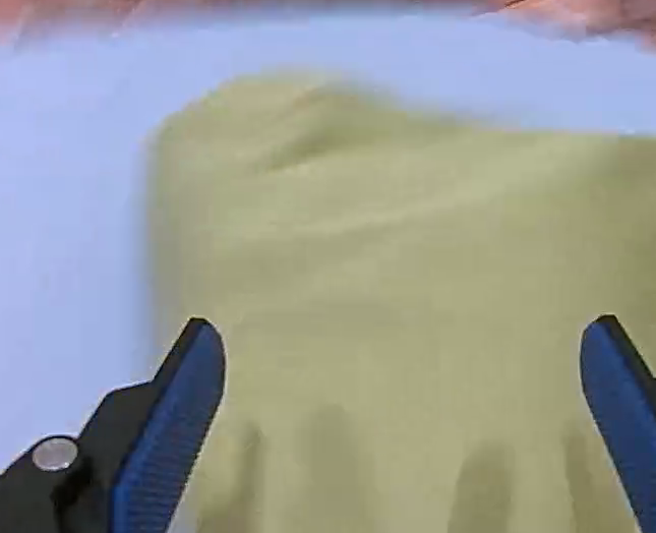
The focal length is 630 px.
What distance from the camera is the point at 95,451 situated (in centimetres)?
8.2

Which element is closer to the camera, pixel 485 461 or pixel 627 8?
pixel 485 461

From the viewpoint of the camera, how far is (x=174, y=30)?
0.353m

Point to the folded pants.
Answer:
(489, 323)

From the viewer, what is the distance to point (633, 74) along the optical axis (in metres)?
0.395

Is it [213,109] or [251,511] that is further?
[213,109]

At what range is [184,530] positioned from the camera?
16.2 cm

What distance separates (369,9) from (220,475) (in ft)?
1.082

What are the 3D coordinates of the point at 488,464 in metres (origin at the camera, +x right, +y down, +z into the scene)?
(0.046, 0.060, 0.176)

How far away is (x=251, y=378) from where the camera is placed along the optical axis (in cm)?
18.8

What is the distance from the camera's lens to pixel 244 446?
17.6 centimetres

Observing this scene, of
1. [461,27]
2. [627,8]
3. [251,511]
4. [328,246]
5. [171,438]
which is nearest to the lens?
[171,438]

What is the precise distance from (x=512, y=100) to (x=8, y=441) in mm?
308

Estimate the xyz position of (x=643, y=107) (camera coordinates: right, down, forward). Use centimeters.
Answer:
(20.6, -10.1, 36.2)

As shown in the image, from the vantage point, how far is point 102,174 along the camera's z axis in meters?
0.265

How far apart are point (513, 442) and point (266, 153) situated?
0.144 meters

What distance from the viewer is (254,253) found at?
8.51 inches

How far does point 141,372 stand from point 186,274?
3.7 centimetres
